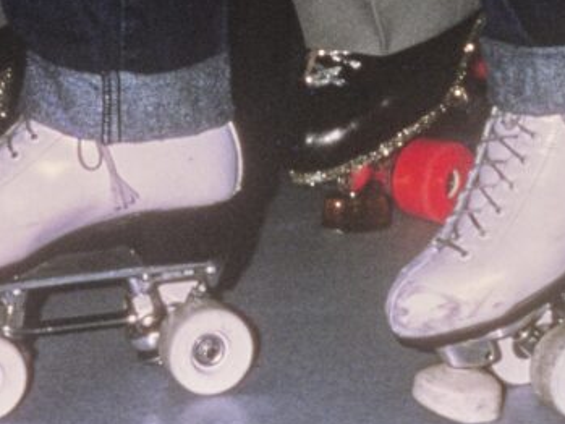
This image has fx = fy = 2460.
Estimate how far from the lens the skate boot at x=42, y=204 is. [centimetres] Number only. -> 157.1
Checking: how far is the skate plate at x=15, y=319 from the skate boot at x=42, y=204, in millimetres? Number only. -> 82
